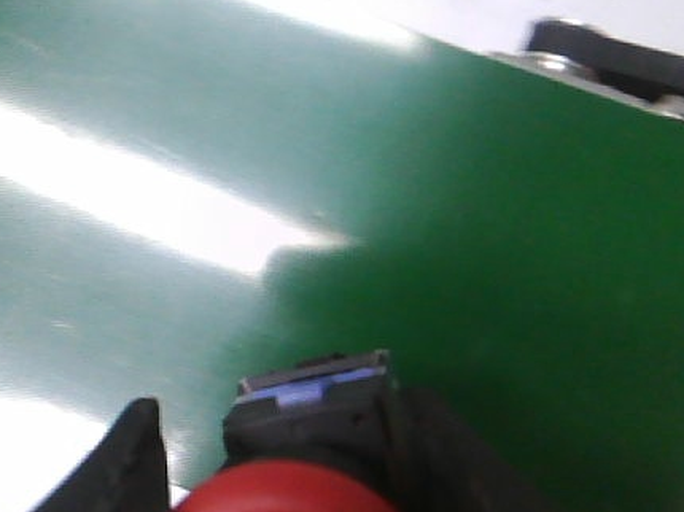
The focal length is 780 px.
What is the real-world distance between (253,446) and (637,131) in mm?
163

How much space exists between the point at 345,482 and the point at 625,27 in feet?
0.844

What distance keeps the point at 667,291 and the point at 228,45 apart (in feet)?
0.466

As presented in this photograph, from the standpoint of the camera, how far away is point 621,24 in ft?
0.985

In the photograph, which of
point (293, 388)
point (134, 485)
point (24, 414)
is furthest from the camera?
point (24, 414)

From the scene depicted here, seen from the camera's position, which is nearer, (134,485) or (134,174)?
(134,485)

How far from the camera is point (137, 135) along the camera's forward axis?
0.741 feet

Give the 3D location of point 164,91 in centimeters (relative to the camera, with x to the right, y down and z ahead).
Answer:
(-5.2, -4.8, 22.6)

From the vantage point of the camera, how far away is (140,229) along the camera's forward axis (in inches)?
8.90

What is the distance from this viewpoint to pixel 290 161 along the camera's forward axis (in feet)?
0.744

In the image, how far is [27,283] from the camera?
0.226 meters

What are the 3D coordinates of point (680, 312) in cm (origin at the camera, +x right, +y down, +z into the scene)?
(9.3, 1.6, 22.8)

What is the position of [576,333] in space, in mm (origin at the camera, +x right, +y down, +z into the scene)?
(65, 22, 228)

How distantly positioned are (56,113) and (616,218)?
0.537ft

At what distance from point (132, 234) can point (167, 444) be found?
0.204 feet

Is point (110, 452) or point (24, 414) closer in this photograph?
point (110, 452)

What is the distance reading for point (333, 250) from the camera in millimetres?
227

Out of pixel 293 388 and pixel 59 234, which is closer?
pixel 293 388

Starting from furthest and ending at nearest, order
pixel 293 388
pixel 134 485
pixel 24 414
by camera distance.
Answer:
pixel 24 414 > pixel 293 388 > pixel 134 485

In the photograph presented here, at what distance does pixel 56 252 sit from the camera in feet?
0.740

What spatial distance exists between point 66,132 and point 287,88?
0.219ft

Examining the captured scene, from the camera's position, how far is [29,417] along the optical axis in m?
0.226

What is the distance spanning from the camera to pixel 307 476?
91mm
